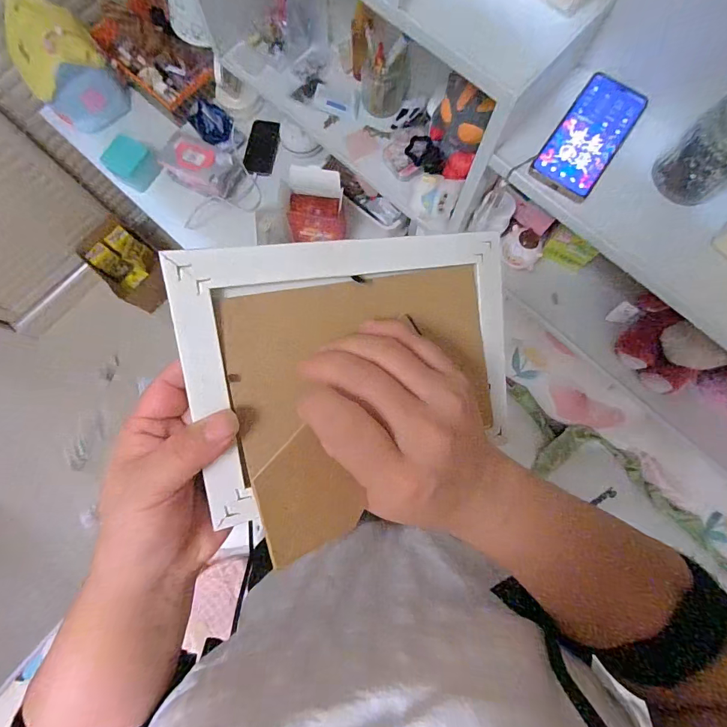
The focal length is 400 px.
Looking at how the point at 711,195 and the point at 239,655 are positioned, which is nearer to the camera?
the point at 239,655

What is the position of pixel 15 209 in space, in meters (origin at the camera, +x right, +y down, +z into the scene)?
(-1.415, -0.625, 1.614)

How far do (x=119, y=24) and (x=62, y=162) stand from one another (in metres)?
0.686

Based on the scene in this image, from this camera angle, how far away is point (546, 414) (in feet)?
3.703

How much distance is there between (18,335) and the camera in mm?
2018

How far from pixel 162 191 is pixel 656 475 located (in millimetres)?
1591

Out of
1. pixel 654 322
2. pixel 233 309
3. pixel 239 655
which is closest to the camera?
pixel 233 309

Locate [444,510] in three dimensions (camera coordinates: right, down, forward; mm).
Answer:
(36, 65, 176)

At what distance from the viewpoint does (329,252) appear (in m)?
0.213

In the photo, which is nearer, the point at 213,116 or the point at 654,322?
the point at 654,322

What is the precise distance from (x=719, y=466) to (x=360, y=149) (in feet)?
3.310

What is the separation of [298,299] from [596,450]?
1.131m

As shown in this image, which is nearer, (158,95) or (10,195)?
(158,95)

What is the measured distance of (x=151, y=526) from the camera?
183 mm

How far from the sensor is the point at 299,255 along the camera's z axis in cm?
20.6

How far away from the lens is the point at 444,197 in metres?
0.716

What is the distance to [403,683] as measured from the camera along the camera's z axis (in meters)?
0.176

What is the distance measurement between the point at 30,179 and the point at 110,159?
2.413ft

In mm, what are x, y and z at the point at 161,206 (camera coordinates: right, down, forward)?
(-609, -473, 1194)

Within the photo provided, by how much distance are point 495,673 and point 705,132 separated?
0.561 metres

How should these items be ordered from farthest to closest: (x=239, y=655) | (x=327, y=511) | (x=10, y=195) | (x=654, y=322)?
(x=10, y=195) → (x=654, y=322) → (x=239, y=655) → (x=327, y=511)

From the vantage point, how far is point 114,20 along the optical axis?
1211 millimetres

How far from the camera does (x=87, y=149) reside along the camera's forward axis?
127.0cm
